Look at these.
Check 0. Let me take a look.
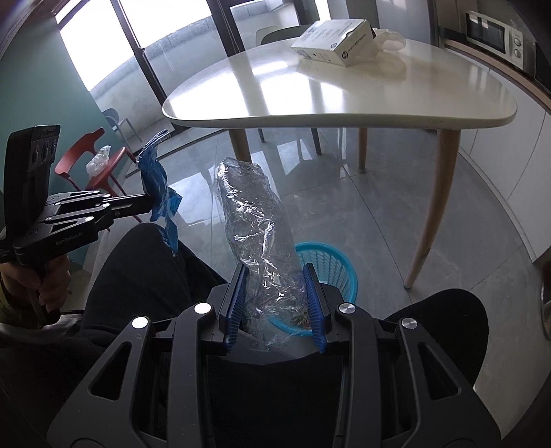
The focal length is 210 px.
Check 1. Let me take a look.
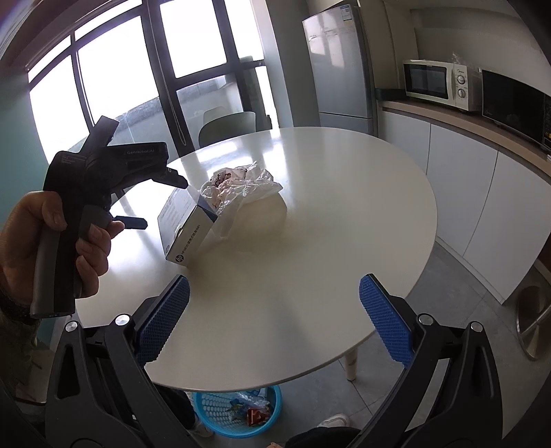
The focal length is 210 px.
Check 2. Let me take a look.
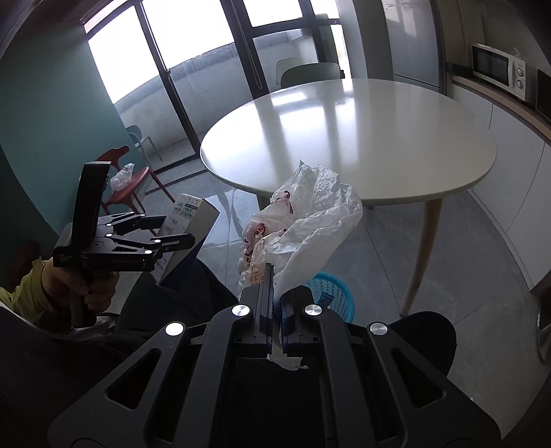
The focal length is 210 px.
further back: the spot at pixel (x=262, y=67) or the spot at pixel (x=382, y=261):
the spot at pixel (x=262, y=67)
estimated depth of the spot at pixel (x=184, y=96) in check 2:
75 inches
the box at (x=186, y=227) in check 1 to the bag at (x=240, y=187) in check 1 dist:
3 inches
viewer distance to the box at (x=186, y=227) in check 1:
9 inches
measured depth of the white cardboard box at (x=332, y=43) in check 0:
7 inches
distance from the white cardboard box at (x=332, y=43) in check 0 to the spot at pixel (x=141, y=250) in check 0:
19 inches
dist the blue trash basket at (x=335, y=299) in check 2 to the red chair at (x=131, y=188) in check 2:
56 inches
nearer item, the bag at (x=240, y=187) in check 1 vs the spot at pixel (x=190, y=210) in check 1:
the spot at pixel (x=190, y=210) in check 1
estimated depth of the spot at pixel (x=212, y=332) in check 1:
6 inches
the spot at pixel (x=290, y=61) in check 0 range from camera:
11 inches
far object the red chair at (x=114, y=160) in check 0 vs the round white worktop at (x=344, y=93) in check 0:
the red chair
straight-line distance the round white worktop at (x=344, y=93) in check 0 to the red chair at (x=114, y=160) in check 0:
60 inches
